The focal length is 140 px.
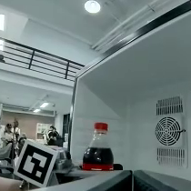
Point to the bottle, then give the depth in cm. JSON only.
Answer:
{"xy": [97, 151], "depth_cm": 25.3}

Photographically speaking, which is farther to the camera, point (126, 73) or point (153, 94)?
point (153, 94)

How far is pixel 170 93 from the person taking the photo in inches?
14.21

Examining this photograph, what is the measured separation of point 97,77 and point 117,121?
179 millimetres

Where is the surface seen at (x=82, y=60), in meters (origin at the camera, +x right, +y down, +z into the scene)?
(-0.518, -1.314, 5.256)

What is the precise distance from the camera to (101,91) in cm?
45.4

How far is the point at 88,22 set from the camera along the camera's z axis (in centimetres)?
468.8

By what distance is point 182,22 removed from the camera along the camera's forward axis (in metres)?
0.16

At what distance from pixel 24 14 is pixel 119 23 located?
3154mm

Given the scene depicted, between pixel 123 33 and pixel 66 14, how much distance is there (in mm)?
2048

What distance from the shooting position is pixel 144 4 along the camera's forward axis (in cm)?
362.8

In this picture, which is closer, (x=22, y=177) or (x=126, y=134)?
(x=22, y=177)

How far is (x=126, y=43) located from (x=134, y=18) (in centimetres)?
458.5

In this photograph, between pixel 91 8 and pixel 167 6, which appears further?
pixel 91 8

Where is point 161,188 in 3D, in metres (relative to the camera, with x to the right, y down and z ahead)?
(0.037, 0.057, 0.065)

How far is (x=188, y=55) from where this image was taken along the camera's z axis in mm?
219

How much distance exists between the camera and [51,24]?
4583 millimetres

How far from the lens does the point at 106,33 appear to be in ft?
16.71

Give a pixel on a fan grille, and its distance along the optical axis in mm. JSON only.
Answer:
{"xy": [169, 131], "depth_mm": 331}
